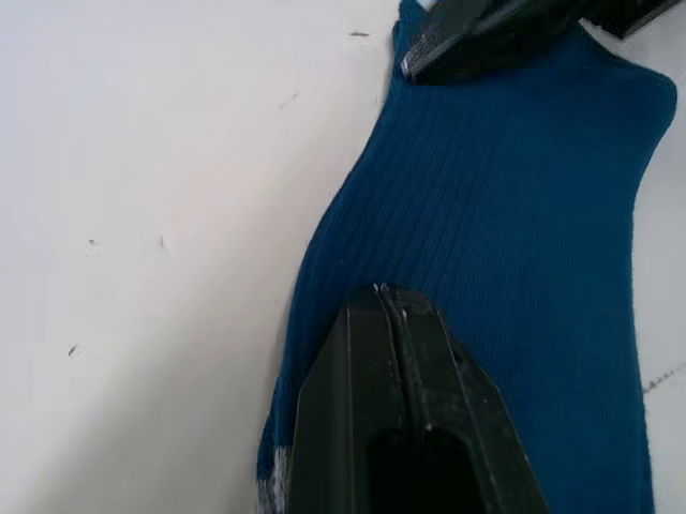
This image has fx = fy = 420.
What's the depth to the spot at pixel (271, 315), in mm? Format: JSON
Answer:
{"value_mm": 97}
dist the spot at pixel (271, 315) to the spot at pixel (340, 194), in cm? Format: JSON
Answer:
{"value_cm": 3.6}
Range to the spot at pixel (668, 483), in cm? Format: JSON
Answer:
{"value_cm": 9.0}
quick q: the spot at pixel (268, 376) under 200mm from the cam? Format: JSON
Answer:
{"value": true}
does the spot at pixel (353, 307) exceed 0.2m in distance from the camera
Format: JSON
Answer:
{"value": false}
